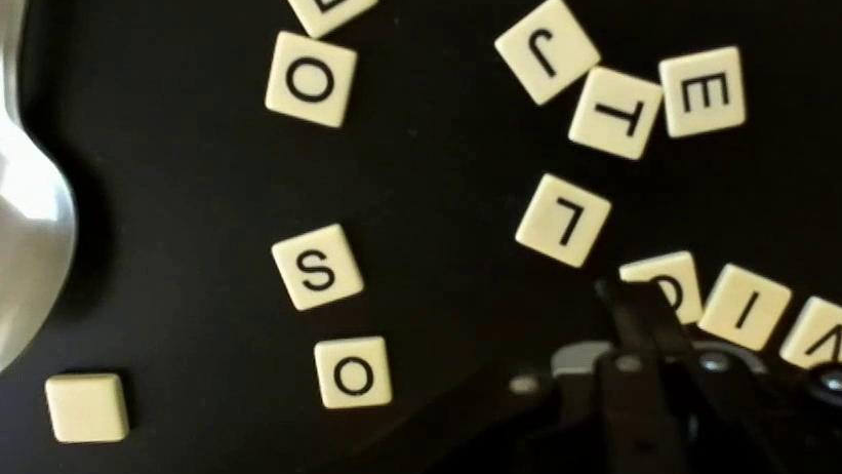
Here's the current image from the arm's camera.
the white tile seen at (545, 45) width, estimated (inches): 0.7
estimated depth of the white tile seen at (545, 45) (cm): 17.9
